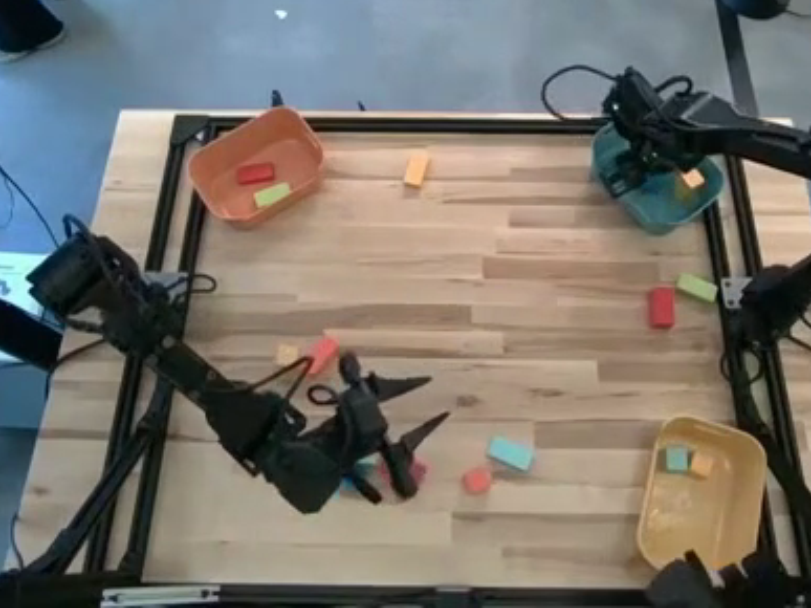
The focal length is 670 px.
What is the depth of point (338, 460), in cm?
75.1
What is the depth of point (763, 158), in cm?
76.2
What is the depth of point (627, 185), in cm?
100.3
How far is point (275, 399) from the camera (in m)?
0.758
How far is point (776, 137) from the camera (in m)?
0.747
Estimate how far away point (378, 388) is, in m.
0.799
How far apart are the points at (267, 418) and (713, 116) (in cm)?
63.1
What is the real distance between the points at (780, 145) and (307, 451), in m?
0.605
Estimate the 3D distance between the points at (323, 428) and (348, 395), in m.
0.060
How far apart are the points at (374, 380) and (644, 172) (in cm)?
51.6
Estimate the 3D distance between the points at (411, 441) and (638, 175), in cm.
52.5
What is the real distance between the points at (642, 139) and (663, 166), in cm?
4.9
